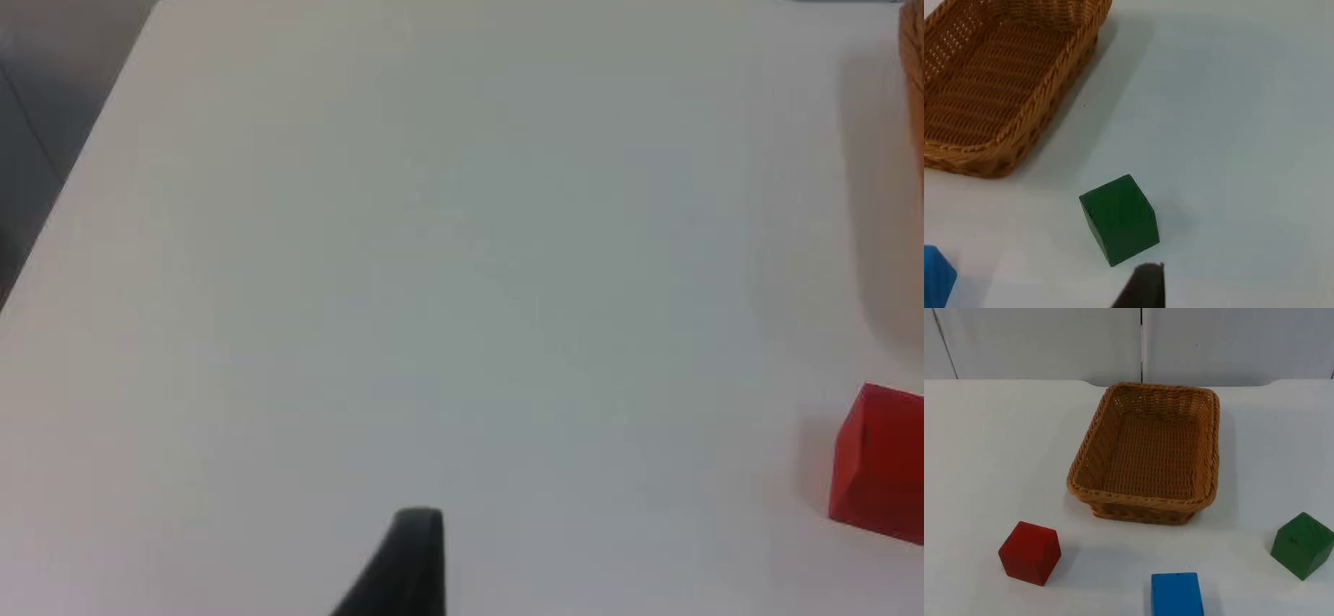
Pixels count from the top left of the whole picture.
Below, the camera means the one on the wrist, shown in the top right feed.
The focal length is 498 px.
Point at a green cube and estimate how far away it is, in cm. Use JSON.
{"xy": [1118, 219], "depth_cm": 40.7}
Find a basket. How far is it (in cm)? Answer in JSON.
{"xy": [1007, 66], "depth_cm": 59.7}
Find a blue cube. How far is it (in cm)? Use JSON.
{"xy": [936, 283], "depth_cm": 40.3}
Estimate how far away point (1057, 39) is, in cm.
62.7
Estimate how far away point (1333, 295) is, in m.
0.408
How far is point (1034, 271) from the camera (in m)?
0.434
